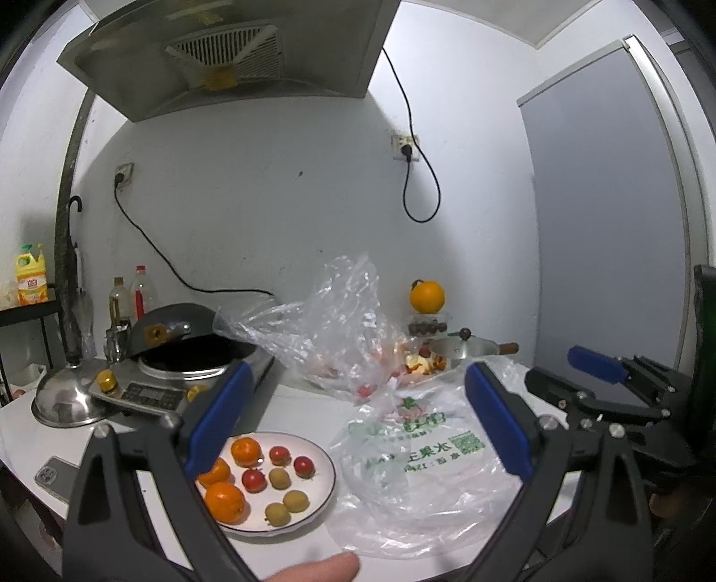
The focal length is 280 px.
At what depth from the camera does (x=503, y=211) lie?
868mm

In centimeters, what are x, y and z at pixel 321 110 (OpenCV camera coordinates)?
(-11.4, -57.9, 75.1)

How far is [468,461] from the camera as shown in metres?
0.29

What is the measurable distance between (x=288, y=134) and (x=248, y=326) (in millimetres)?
596

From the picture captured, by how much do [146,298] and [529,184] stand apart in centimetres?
141.9

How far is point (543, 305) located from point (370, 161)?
68.5 centimetres

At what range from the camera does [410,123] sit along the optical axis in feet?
2.56

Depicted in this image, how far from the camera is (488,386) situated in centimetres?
9.1

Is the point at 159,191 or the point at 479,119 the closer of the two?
the point at 159,191

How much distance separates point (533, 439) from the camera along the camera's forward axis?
0.199ft

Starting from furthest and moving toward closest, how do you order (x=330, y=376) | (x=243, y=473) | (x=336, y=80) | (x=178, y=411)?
(x=336, y=80) > (x=330, y=376) > (x=178, y=411) > (x=243, y=473)

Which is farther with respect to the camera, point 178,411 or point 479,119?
point 479,119

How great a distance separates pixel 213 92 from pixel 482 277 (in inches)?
44.44

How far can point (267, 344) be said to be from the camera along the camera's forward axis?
0.53 metres

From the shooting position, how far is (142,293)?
0.63 m

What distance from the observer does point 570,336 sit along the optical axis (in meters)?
0.57

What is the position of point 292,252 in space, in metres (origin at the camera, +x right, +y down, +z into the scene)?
(-0.184, -0.107, 0.773)
